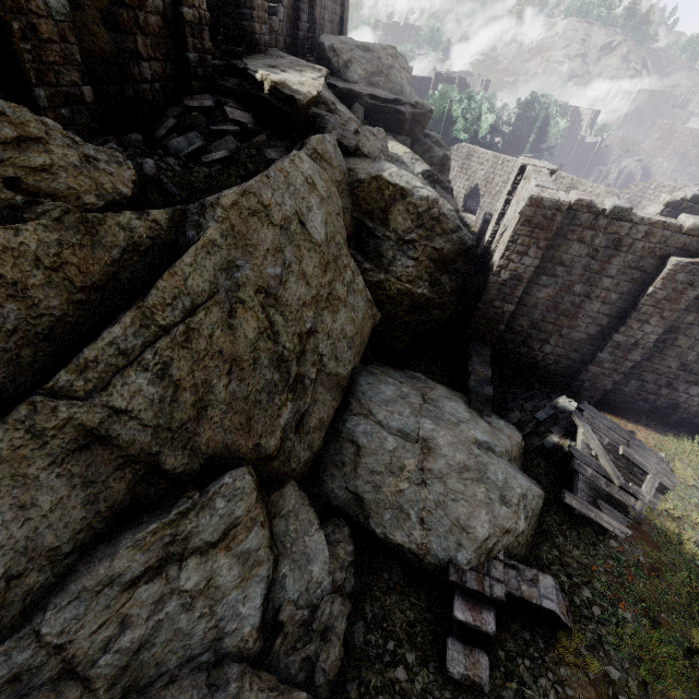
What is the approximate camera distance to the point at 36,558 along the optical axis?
177 inches

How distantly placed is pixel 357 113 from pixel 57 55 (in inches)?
529

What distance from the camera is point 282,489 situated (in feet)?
25.9

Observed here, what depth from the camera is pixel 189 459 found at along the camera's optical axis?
6.18m

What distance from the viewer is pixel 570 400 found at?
14094 millimetres

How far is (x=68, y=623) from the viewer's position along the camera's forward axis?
4570mm

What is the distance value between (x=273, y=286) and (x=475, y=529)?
7.39 metres

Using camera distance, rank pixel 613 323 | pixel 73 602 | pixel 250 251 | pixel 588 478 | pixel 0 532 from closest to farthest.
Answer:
pixel 0 532
pixel 73 602
pixel 250 251
pixel 588 478
pixel 613 323

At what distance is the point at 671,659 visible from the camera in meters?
7.99

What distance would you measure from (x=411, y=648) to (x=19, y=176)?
10876mm

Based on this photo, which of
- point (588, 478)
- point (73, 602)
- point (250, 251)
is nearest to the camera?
point (73, 602)

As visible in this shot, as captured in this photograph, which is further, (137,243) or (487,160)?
(487,160)

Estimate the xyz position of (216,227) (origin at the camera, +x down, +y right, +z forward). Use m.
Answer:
(-2.39, -2.61, 6.87)

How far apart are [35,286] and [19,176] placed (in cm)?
157

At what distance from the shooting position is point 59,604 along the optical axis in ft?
15.1

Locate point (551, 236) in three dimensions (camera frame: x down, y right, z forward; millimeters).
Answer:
(-3871, 6901, 11969)

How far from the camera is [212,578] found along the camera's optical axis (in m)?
5.81

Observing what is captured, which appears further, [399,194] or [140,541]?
[399,194]

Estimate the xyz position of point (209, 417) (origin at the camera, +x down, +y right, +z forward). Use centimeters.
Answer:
(127, -262, 652)

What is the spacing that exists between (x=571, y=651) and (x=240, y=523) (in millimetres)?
7812

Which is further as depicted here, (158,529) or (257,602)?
(257,602)

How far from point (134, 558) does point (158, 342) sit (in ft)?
10.8

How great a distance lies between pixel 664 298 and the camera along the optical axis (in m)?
12.0
